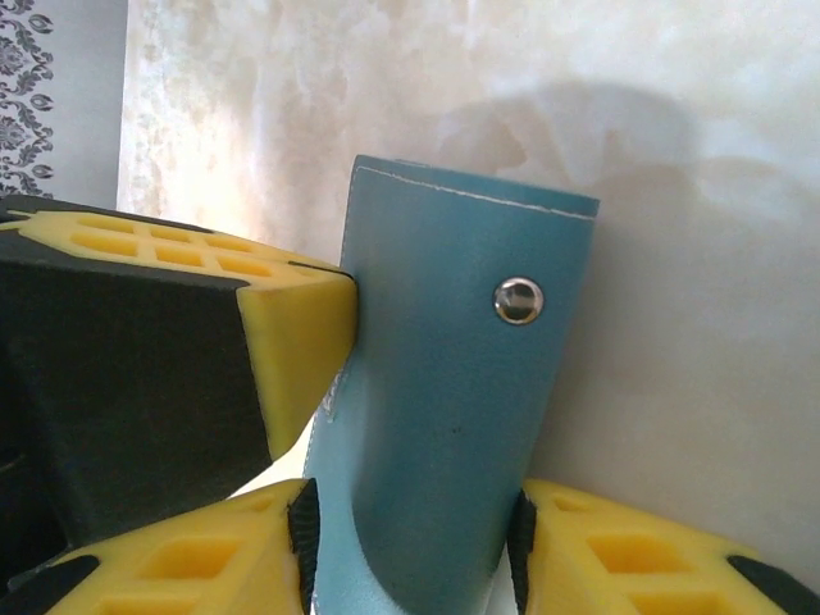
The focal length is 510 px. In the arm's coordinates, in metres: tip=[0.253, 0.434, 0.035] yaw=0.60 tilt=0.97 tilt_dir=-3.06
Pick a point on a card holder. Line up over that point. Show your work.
Card holder: pixel (450, 423)
Going straight down, the gripper lands at: (413, 503)
Gap right in the picture ≈ 0.015 m
Gap up in the picture ≈ 0.019 m
Picture right, in the arm's axes = (cos(yaw), sin(yaw)) = (cos(0.60), sin(0.60)) = (0.825, 0.565)
Picture up, in the arm's axes = (-sin(yaw), cos(yaw)) = (-0.565, 0.825)
Move = gap right × picture right + gap up × picture up = 0.015 × (0.825, 0.565) + 0.019 × (-0.565, 0.825) = (0.002, 0.024) m
New position = tip + move = (0.253, 0.434) + (0.002, 0.024) = (0.255, 0.458) m
Length of the move = √(0.002² + 0.024²) = 0.024 m
Lined up before the move (within 0.02 m)? 0.024 ≥ 0.02, so no
